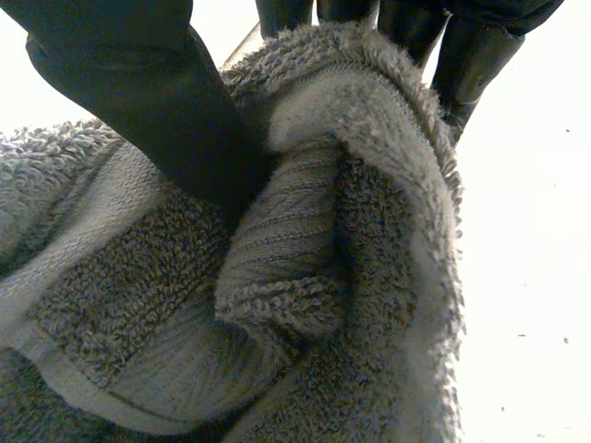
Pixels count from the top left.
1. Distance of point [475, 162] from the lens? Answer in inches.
roughly 28.3in
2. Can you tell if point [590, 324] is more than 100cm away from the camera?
no
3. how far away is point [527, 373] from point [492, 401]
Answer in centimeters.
roughly 7.3cm
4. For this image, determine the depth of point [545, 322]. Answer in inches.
roughly 23.5in
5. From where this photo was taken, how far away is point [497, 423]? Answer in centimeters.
roughly 56.9cm
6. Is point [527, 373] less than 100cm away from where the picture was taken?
yes
